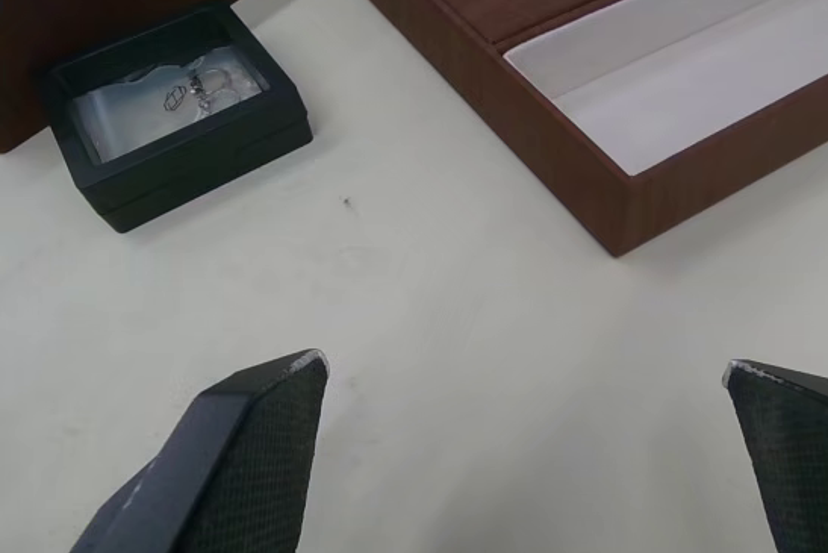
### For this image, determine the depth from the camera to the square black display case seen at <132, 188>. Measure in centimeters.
17.0

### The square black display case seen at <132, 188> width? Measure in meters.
0.068

